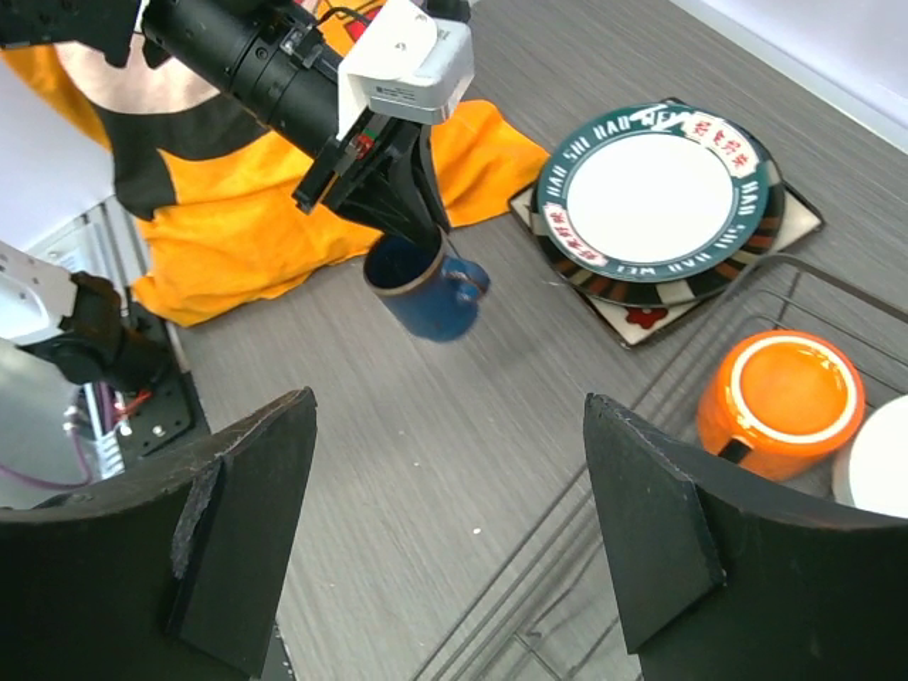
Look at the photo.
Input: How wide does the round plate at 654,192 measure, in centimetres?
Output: Approximately 20.0 cm.
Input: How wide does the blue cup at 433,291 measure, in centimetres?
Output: Approximately 6.0 cm.
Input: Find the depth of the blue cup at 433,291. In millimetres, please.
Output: Close to 364 mm.
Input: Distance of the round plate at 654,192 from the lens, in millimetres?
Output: Roughly 524 mm from the viewpoint.
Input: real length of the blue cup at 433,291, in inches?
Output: It's 3.5 in long.
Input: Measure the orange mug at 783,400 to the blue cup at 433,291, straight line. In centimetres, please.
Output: About 22.9 cm, straight-line.
